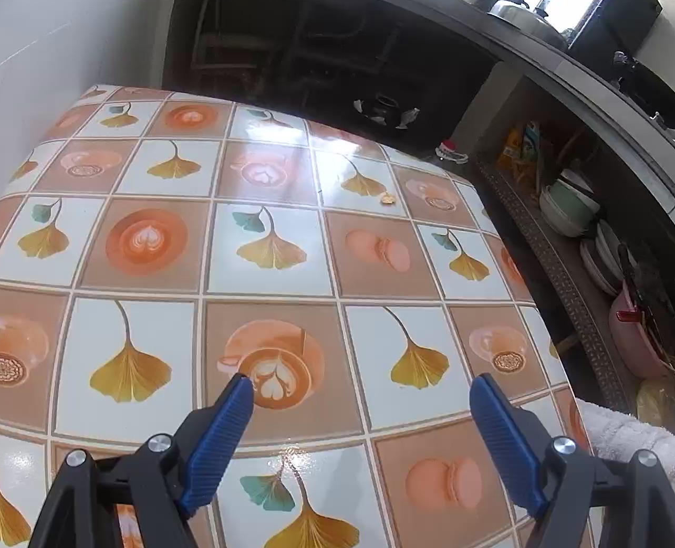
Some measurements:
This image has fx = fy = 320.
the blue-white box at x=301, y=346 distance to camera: Not in this picture
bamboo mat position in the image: Not in frame
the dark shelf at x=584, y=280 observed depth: 64.6 cm
